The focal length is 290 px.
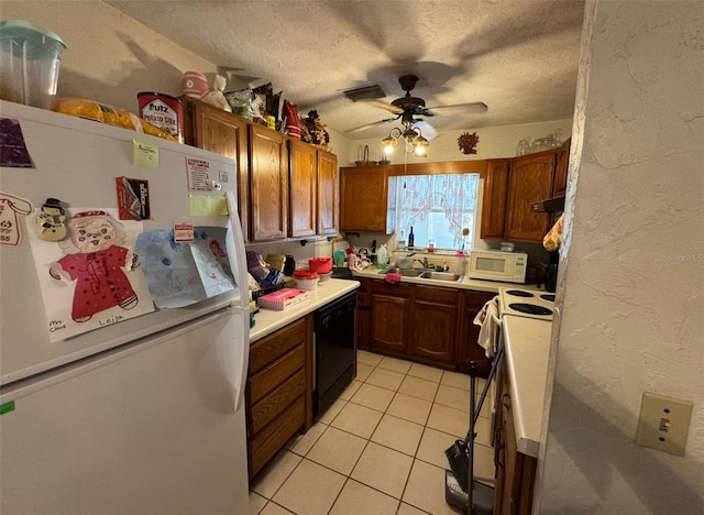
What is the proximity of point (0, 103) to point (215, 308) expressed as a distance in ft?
2.35

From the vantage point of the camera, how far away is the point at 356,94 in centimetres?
197

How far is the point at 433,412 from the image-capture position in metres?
2.28

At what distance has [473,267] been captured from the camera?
9.69ft

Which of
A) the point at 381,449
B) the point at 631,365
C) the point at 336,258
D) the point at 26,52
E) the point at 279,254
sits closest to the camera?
the point at 631,365

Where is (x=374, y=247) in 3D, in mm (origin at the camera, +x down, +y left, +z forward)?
(-130, -281, 3658)

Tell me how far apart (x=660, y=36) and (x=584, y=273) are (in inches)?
16.3

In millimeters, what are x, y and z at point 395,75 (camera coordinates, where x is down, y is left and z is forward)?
(-1214, -290, 1958)

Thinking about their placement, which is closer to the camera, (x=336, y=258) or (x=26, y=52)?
(x=26, y=52)

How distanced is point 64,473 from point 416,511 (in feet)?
5.01

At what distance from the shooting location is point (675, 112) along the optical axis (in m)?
0.50

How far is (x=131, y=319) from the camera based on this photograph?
0.81 m

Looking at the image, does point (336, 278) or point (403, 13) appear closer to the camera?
point (403, 13)

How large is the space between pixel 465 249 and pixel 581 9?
227 cm

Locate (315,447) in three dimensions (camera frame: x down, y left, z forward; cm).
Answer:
(124, 24, 191)

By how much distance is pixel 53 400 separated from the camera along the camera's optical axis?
0.68 meters

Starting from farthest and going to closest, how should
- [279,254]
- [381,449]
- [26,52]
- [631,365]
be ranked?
[279,254], [381,449], [26,52], [631,365]

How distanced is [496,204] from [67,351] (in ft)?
10.2

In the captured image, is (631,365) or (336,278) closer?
(631,365)

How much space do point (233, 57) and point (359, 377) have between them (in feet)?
8.65

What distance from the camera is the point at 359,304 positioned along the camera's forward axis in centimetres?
317

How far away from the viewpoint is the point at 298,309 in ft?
6.05

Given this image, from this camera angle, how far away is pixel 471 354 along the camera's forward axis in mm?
2758
